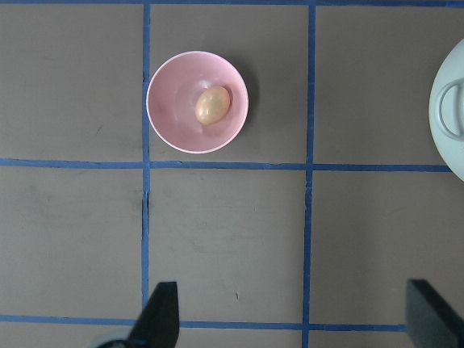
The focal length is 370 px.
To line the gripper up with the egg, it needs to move 8 cm to the left.
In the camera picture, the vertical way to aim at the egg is up.
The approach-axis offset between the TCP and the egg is 36 cm.
